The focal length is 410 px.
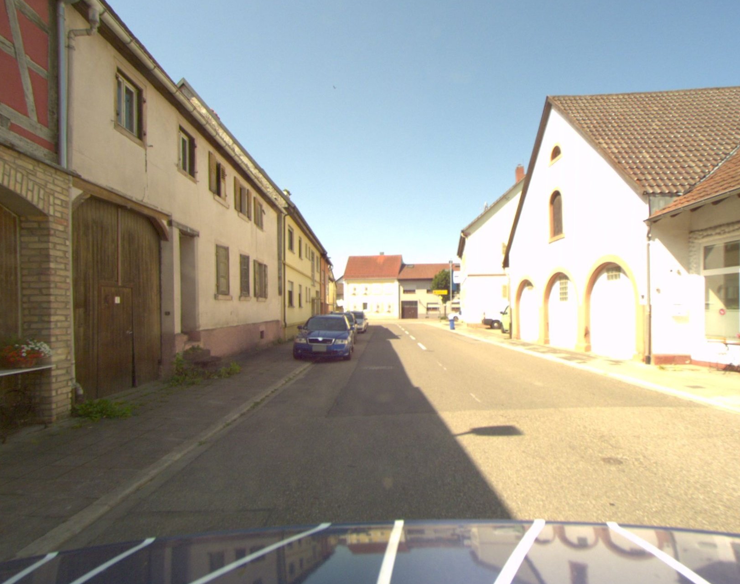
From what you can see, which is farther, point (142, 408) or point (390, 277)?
point (390, 277)

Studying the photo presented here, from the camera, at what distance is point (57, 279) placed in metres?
5.80

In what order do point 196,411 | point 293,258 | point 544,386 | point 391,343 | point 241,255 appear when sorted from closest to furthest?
point 196,411 < point 544,386 < point 241,255 < point 391,343 < point 293,258

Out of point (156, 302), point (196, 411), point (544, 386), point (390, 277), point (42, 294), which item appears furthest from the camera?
point (390, 277)

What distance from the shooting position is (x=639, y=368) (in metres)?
10.6

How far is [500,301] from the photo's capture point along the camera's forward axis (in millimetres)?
32157

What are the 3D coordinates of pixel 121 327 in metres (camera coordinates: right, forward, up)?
(-4.47, 7.91, -0.67)

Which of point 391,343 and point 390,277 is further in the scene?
point 390,277

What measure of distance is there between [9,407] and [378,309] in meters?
67.9

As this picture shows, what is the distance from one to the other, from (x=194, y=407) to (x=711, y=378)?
36.0ft

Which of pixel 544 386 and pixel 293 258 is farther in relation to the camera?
pixel 293 258

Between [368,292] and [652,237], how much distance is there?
63.5 meters

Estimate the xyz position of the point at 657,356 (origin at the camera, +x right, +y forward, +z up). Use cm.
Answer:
(764, 1035, -171)

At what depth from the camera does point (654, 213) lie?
34.3ft

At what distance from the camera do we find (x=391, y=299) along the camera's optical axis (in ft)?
238

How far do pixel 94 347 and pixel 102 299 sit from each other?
82cm

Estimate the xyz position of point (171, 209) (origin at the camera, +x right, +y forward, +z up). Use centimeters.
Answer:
(-425, 948, 175)

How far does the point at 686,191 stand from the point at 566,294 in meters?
6.10

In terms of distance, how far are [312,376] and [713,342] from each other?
33.2ft

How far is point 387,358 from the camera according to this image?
14471mm

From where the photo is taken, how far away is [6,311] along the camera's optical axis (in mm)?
5480

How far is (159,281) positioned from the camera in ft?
30.4

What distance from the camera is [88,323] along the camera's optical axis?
23.1 feet
